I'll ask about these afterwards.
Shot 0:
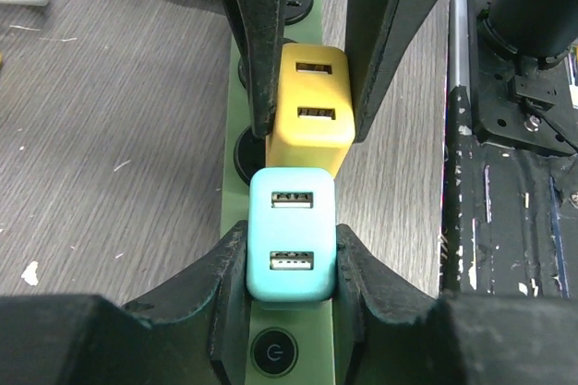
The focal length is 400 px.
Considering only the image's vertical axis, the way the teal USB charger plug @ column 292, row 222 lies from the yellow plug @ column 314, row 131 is down.
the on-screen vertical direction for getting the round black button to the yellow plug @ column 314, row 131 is up
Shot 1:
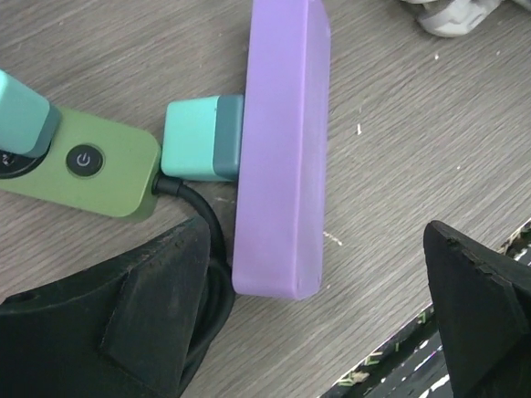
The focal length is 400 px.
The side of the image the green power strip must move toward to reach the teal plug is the right.
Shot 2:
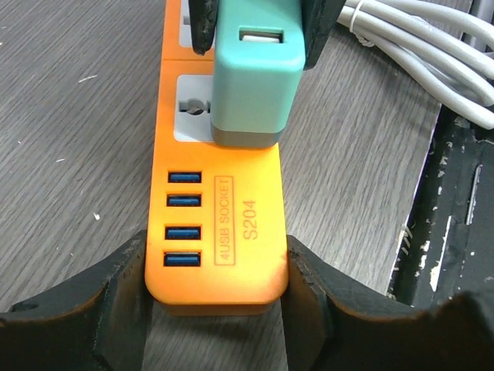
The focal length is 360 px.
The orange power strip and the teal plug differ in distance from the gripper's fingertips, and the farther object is the teal plug.
